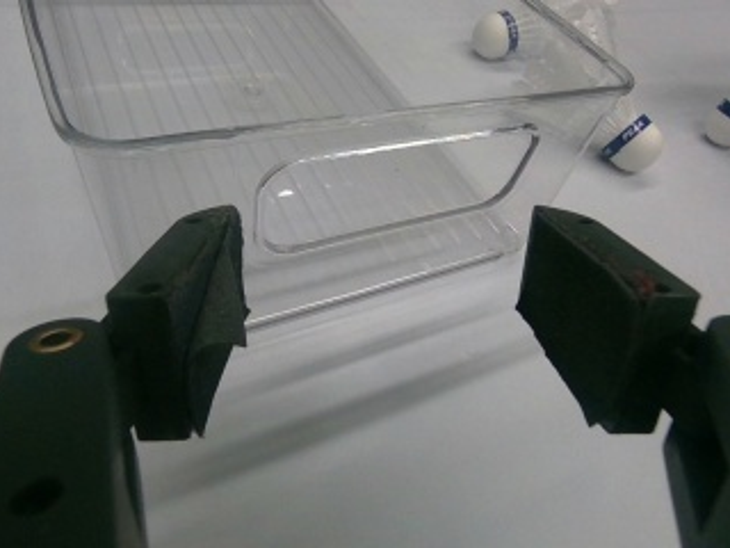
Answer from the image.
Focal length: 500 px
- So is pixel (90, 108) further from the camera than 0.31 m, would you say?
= no
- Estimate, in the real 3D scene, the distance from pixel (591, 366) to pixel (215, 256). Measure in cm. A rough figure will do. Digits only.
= 7
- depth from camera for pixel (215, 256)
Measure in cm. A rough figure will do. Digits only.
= 9
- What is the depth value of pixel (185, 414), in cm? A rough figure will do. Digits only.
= 8
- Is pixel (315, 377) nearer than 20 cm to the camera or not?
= yes
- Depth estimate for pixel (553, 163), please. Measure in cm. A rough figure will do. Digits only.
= 16
